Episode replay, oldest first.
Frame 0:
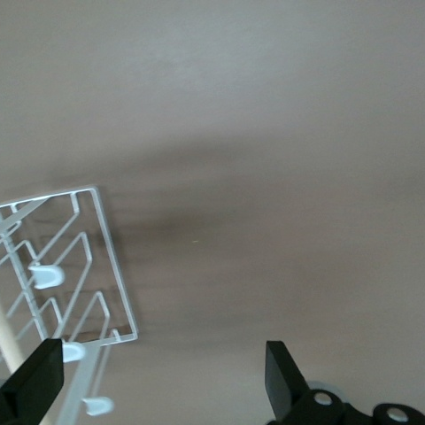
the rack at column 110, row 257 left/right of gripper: left
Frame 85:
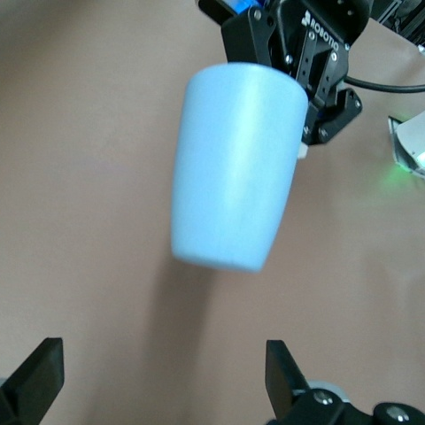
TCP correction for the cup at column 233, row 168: 3 centimeters to the right / 9 centimeters up
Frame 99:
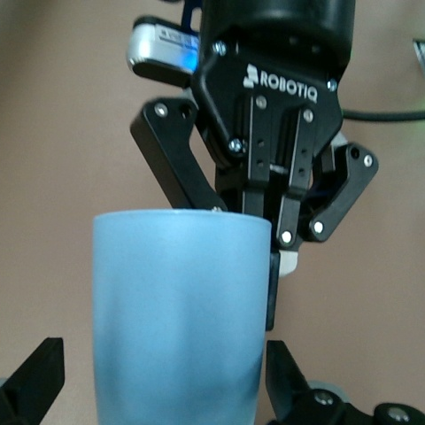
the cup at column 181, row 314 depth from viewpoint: 11 centimeters
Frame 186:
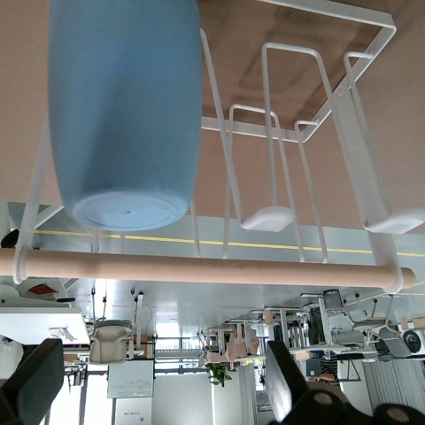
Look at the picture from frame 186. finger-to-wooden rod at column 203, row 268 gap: 5 centimeters
